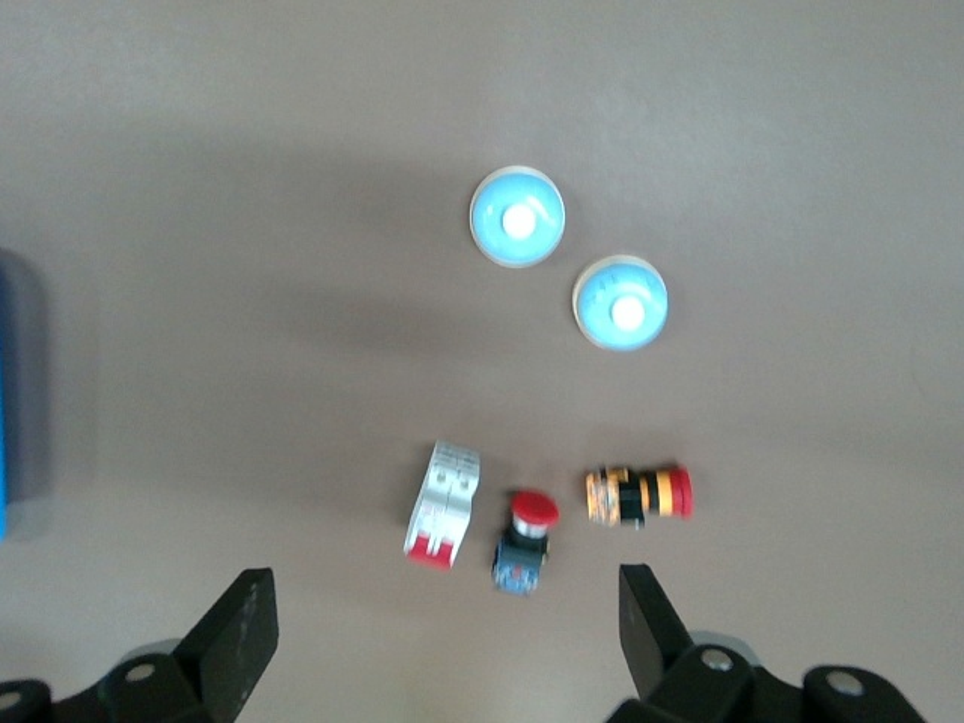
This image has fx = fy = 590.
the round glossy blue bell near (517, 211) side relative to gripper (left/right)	Right.
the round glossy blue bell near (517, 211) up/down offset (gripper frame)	13.0cm up.
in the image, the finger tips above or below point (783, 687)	Above.
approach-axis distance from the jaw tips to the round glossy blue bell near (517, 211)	21.0cm.
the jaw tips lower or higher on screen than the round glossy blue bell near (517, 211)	Lower.
